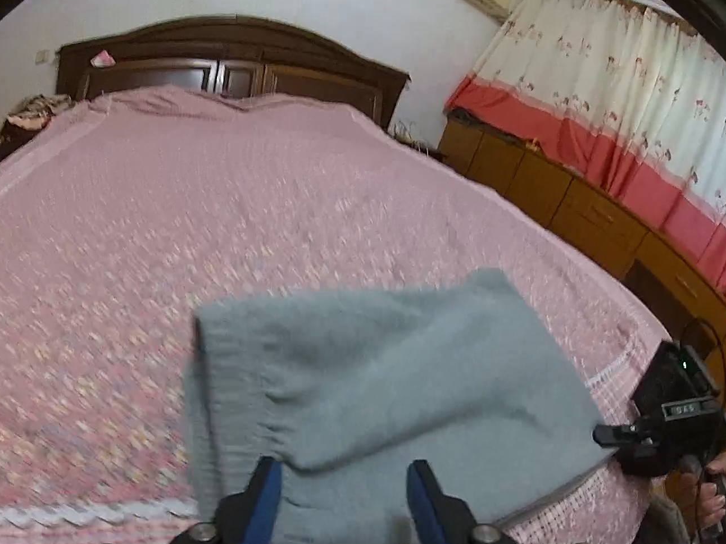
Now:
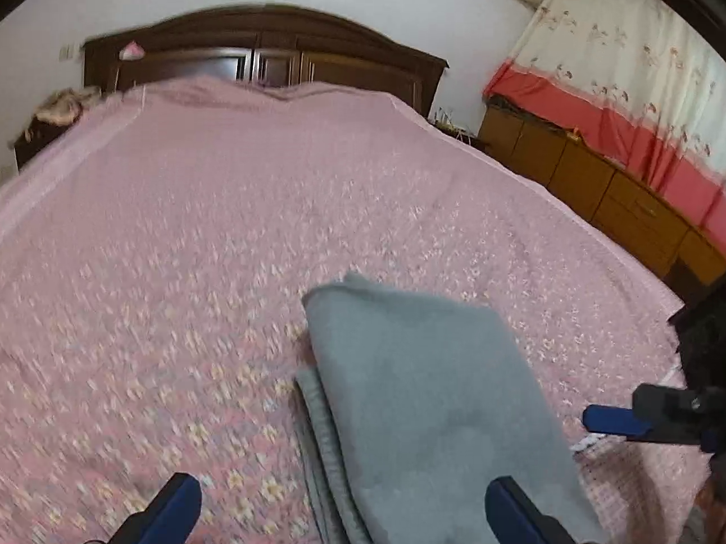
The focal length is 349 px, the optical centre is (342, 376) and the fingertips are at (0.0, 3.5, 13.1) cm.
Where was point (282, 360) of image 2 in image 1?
[176, 324]
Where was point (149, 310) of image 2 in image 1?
[69, 287]
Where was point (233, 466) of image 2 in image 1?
[109, 415]
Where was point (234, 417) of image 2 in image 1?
[118, 372]
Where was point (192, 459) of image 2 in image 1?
[76, 409]
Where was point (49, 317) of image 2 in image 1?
out of view
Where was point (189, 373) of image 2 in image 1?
[89, 336]
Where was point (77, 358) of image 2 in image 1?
[2, 328]
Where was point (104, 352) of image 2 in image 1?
[23, 322]
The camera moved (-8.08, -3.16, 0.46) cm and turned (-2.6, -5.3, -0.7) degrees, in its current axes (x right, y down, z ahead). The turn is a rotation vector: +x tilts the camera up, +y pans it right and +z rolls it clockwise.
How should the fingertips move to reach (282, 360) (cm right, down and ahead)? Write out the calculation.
In image 1: (176, 324)
Lens distortion: too large to triangulate
Depth by eye ≈ 21.2 cm
Right of the camera = (x − centre x) × depth / focal length = (282 − 342) × 21.2 / 349 = -3.6 cm
Down from the camera = (y − centre y) × depth / focal length = (360 − 376) × 21.2 / 349 = -1.0 cm
Offset = (right, down, depth) − fingertips = (-3.6, -1.0, 21.2) − (0.0, 3.5, 13.1) = (-3.6, -4.5, 8.1) cm
Between the fingers? no
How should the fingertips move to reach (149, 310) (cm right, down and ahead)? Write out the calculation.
In image 1: (69, 287)
Lens distortion: too large to triangulate
Depth by eye ≈ 21.8 cm
Right of the camera ≈ -13.8 cm
Down from the camera ≈ -4.7 cm
Offset = (right, down, depth) − fingertips = (-13.8, -4.7, 21.8) − (0.0, 3.5, 13.1) = (-13.8, -8.2, 8.7) cm
Between the fingers? no
